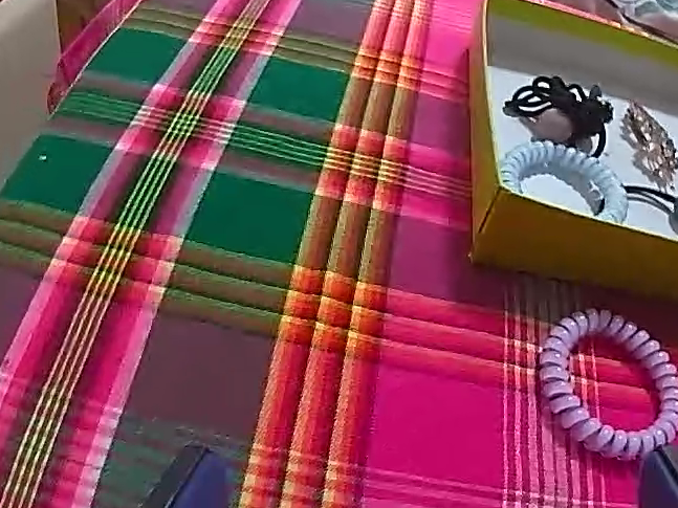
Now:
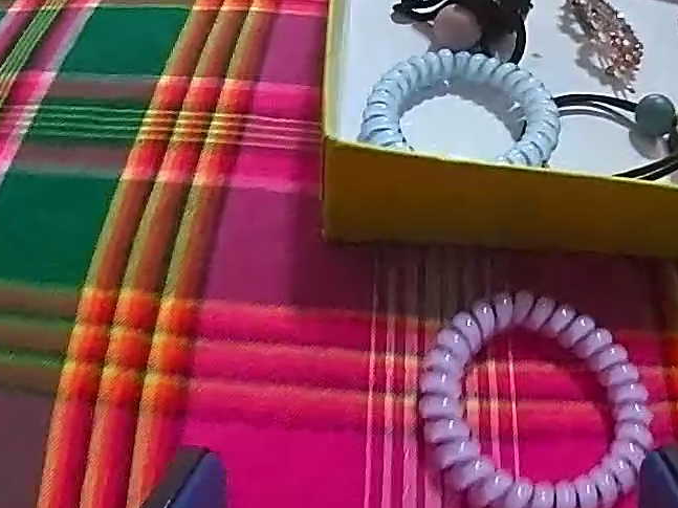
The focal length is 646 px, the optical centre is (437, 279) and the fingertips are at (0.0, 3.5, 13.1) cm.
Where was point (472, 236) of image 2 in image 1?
[571, 270]
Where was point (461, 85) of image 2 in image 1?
[557, 169]
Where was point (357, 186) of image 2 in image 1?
[506, 226]
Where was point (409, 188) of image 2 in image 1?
[543, 230]
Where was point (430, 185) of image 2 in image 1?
[557, 230]
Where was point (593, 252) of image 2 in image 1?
[644, 293]
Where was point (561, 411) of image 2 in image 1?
[626, 390]
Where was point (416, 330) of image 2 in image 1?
[533, 327]
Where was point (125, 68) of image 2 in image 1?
[303, 110]
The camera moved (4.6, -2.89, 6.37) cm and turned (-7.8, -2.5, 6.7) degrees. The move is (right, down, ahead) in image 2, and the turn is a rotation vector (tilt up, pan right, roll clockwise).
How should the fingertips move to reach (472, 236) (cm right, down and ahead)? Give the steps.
Same point in image 1: (571, 270)
Lens distortion: small
With the camera's turn undone = (571, 270) rotated by (7.8, 2.5, -6.7) degrees = (595, 163)
Disparity in x = 595 - 472 = 123 px
Pixels from centre = 595 - 437 = 158 px
Depth = (focal length * move right - pixels from centre * move ahead) / disparity = (646 * 4.6 - 158 * 6.37) / 123 = (2971.6 - 1006.46) / 123 = 1965.14 / 123 = 16.0 cm
Right of the camera = (x - centre x) * depth / focal length = (472 - 437) * 16.0 / 646 = 0.9 cm
Down from the camera = (y - centre y) * depth / focal length = (236 - 279) * 16.0 / 646 = -1.1 cm
From the fingertips = (right, down, depth) - fingertips = (0.9, -1.1, 16.0) - (0.0, 3.5, 13.1) = (0.9, -4.6, 2.9) cm
Would closing now pinch that exact spot? no
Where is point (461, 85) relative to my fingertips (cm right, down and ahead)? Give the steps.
Same point in image 1: (557, 169)
Lens distortion: small
With the camera's turn undone = (557, 169) rotated by (7.8, 2.5, -6.7) degrees = (572, 59)
Disparity in x = 572 - 461 = 111 px
Pixels from centre = 572 - 437 = 135 px
Depth = (focal length * move right - pixels from centre * move ahead) / disparity = (646 * 4.6 - 135 * 6.37) / 111 = (2971.6 - 859.95) / 111 = 2111.65 / 111 = 19.0 cm
Right of the camera: about 0.7 cm
Down from the camera: about -5.9 cm
From the fingertips = (right, down, depth) - fingertips = (0.7, -5.9, 19.0) - (0.0, 3.5, 13.1) = (0.7, -9.4, 5.9) cm
Would closing now pinch that exact spot? no
